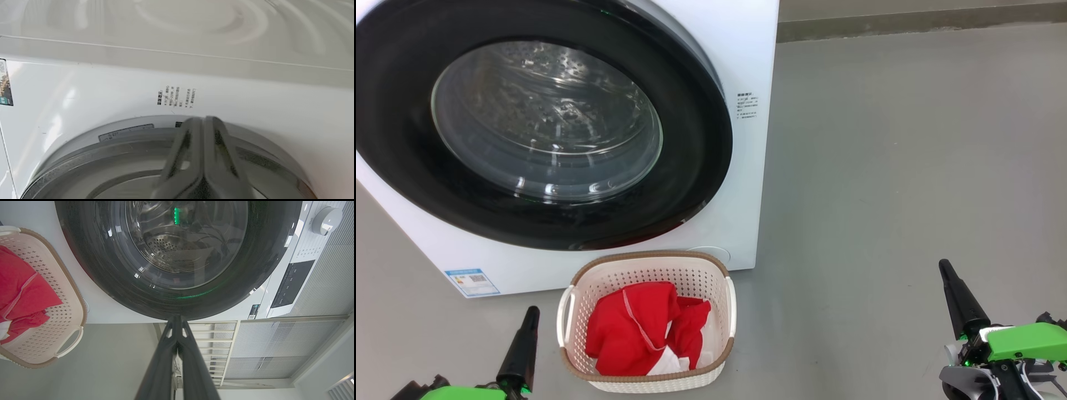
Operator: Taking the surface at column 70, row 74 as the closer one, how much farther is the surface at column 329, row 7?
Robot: 27.0 centimetres.
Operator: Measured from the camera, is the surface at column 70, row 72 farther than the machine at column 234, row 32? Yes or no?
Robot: No.
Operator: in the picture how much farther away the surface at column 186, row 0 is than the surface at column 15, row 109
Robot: 16.4 centimetres.
